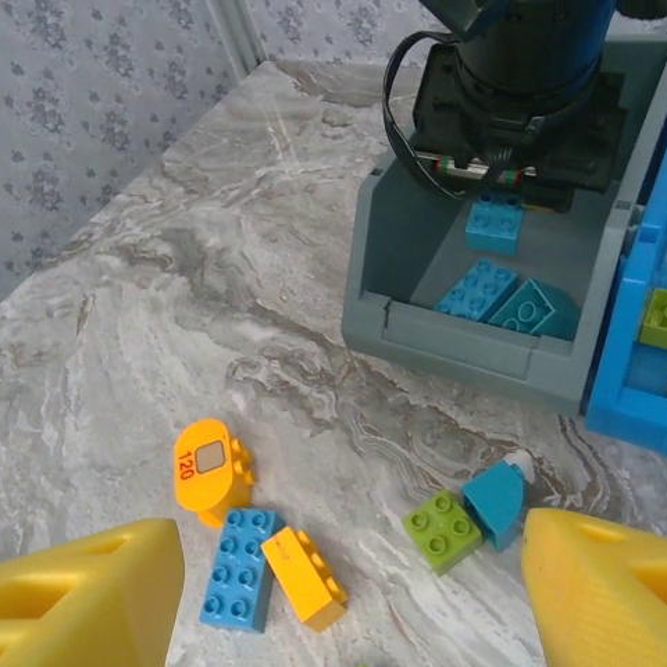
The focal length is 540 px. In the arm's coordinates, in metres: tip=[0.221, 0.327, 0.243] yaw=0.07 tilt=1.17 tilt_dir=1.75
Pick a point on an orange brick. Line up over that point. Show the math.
Orange brick: pixel (305, 577)
Spot straight below the gripper: below the picture
Gap right in the picture ≈ -0.075 m
Gap up in the picture ≈ 0.055 m
Picture right, in the arm's axes = (cos(yaw), sin(yaw)) = (cos(0.07), sin(0.07)) = (0.998, 0.070)
Picture up, in the arm's axes = (-sin(yaw), cos(yaw)) = (-0.070, 0.998)
Move = gap right × picture right + gap up × picture up = -0.075 × (0.998, 0.070) + 0.055 × (-0.070, 0.998) = (-0.079, 0.050) m
Target = tip + move = (0.221, 0.327) + (-0.079, 0.050) = (0.142, 0.377) m
Distance to move = √((-0.079)² + 0.050²) = 0.093 m
Lined up before moving (within 0.02 m)? 0.093 ≥ 0.02, so no
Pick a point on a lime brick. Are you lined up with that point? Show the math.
Lime brick: pixel (443, 531)
Spot straight below the gripper: below the picture
Gap right in the picture ≈ -0.002 m
Gap up in the picture ≈ 0.076 m
Picture right, in the arm's axes = (cos(yaw), sin(yaw)) = (cos(0.07), sin(0.07)) = (0.998, 0.070)
Picture up, in the arm's axes = (-sin(yaw), cos(yaw)) = (-0.070, 0.998)
Move = gap right × picture right + gap up × picture up = -0.002 × (0.998, 0.070) + 0.076 × (-0.070, 0.998) = (-0.007, 0.076) m
Target = tip + move = (0.221, 0.327) + (-0.007, 0.076) = (0.214, 0.403) m
Distance to move = √((-0.007)² + 0.076²) = 0.076 m
Lined up (within 0.02 m)? 0.076 ≥ 0.02, so no
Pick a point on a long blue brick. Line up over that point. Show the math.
Long blue brick: pixel (239, 570)
Spot straight below the gripper: below the picture
Gap right in the picture ≈ -0.117 m
Gap up in the picture ≈ 0.065 m
Picture right, in the arm's axes = (cos(yaw), sin(yaw)) = (cos(0.07), sin(0.07)) = (0.998, 0.070)
Picture up, in the arm's axes = (-sin(yaw), cos(yaw)) = (-0.070, 0.998)
Move = gap right × picture right + gap up × picture up = -0.117 × (0.998, 0.070) + 0.065 × (-0.070, 0.998) = (-0.121, 0.057) m
Target = tip + move = (0.221, 0.327) + (-0.121, 0.057) = (0.100, 0.384) m
Distance to move = √((-0.121)² + 0.057²) = 0.134 m
Lined up before moving (within 0.02 m)? 0.134 ≥ 0.02, so no
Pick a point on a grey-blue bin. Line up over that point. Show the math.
Grey-blue bin: pixel (468, 338)
Spot straight below the gripper: below the picture
Gap right in the picture ≈ 0.031 m
Gap up in the picture ≈ 0.170 m
Picture right, in the arm's axes = (cos(yaw), sin(yaw)) = (cos(0.07), sin(0.07)) = (0.998, 0.070)
Picture up, in the arm's axes = (-sin(yaw), cos(yaw)) = (-0.070, 0.998)
Move = gap right × picture right + gap up × picture up = 0.031 × (0.998, 0.070) + 0.170 × (-0.070, 0.998) = (0.019, 0.172) m
Target = tip + move = (0.221, 0.327) + (0.019, 0.172) = (0.240, 0.499) m
Distance to move = √(0.019² + 0.172²) = 0.173 m
Lined up before moving (within 0.02 m)? 0.173 ≥ 0.02, so no
